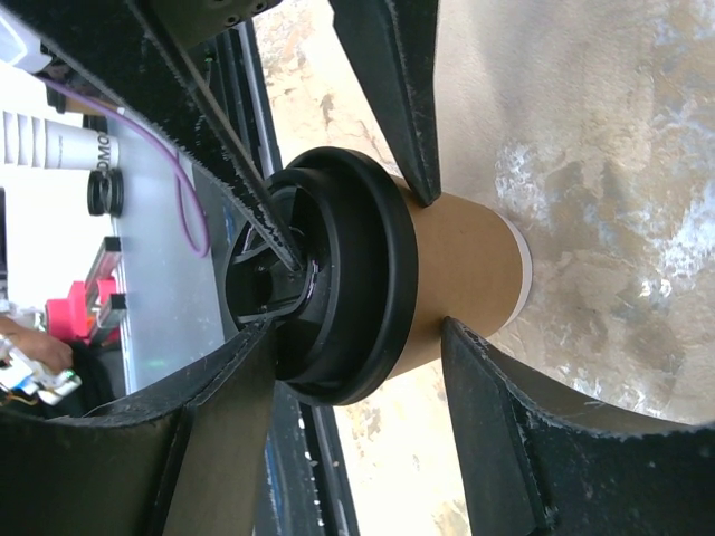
Measured from the camera, the surface at x=461, y=438 is 4.6in away.
The surface at x=671, y=103 sits 6.0in from the camera.
In the real scene, the surface at x=220, y=420 and the surface at x=161, y=36 are separated by 3.0in, point to point.
From the surface at x=276, y=82 to the surface at x=278, y=247 it is 11.2in.
